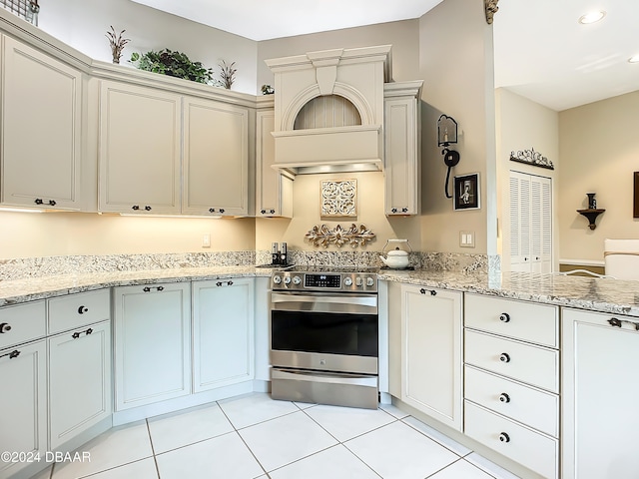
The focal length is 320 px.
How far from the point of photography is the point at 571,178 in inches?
183

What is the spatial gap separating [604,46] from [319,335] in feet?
13.1

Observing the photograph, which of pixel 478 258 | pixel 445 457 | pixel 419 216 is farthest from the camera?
pixel 419 216

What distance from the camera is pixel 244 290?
2516 mm

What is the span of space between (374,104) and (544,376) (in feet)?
6.84

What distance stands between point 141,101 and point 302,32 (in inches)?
67.4

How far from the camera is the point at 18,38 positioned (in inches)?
73.4

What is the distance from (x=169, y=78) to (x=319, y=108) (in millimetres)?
1220

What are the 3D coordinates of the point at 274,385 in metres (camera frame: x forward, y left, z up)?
(2.47, 0.35, -1.13)

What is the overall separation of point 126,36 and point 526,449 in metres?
4.00

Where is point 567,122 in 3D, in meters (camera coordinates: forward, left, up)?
(4.71, -3.65, 1.72)

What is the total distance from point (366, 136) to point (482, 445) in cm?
214

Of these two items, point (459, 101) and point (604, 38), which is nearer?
point (459, 101)

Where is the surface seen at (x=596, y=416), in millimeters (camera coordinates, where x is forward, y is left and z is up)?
(1305, -1128, -722)

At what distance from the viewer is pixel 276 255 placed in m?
3.01

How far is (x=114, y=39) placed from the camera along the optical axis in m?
2.66

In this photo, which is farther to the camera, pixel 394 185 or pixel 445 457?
pixel 394 185

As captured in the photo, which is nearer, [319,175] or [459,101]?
[459,101]

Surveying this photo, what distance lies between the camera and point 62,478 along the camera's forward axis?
1.62 meters

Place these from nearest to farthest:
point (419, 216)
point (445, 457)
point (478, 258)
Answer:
point (445, 457)
point (478, 258)
point (419, 216)

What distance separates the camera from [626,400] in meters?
1.23

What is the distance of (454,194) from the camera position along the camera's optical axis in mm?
2574

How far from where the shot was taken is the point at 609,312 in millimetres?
1253
